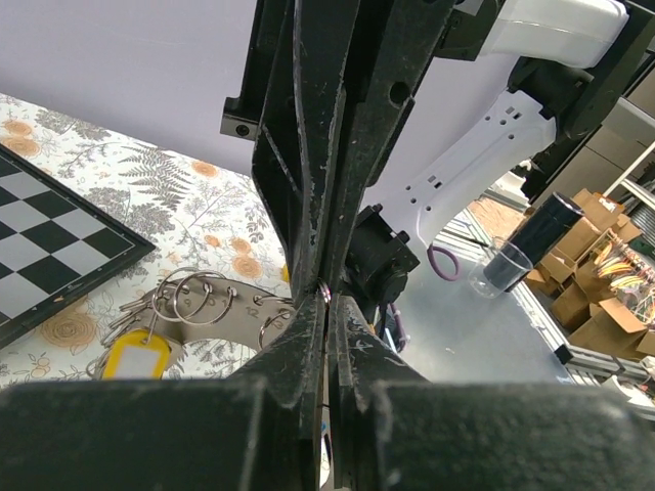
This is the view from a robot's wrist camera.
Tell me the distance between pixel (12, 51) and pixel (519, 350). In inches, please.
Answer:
approximately 34.2 in
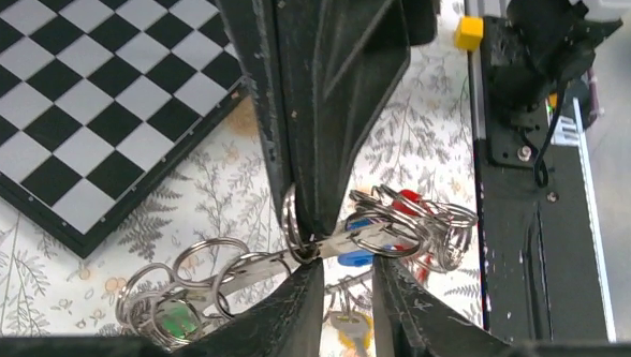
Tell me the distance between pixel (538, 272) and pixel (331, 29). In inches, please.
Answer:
approximately 15.4 in
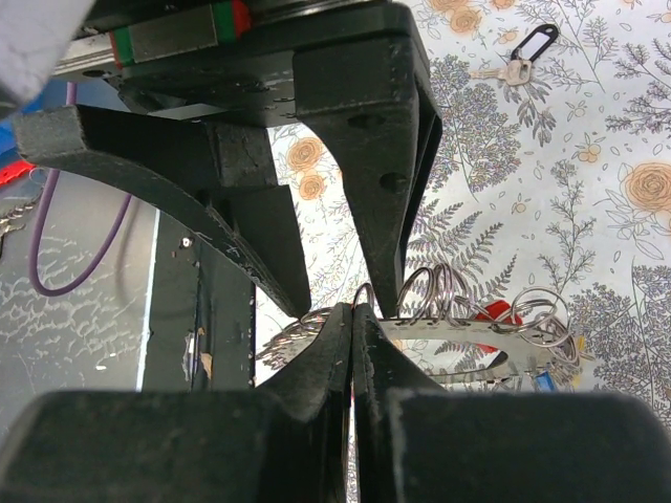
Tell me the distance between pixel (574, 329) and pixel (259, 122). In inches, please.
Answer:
approximately 10.2 in
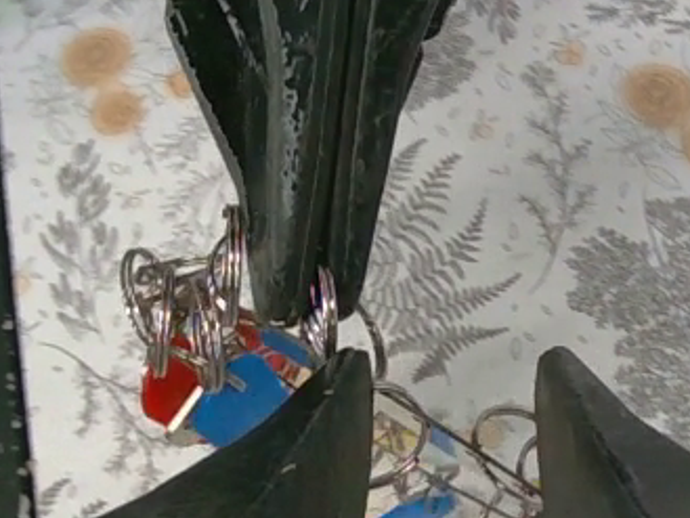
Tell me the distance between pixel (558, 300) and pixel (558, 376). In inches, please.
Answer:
approximately 11.7 in
